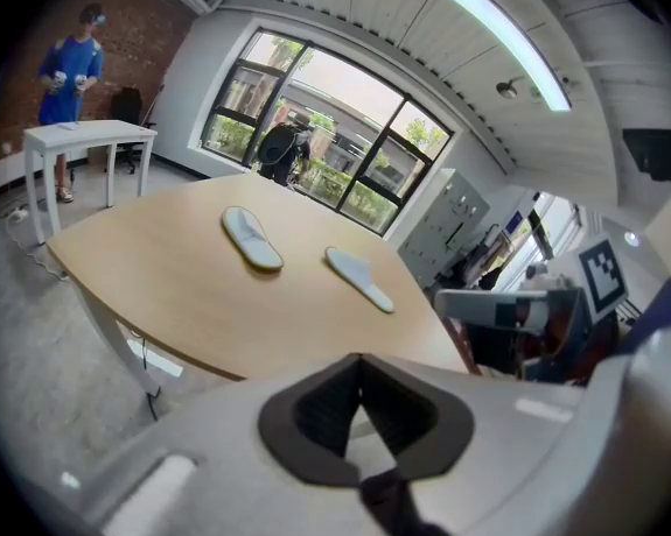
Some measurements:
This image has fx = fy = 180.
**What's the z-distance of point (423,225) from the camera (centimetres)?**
216.4 centimetres or so.

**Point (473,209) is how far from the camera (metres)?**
Depth: 1.990 metres.

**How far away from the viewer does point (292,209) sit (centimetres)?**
Around 73.5 centimetres.

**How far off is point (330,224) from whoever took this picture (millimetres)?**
Its depth is about 830 millimetres.

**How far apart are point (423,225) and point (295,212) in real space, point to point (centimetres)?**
approx 200.1 centimetres

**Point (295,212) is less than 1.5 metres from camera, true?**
Yes

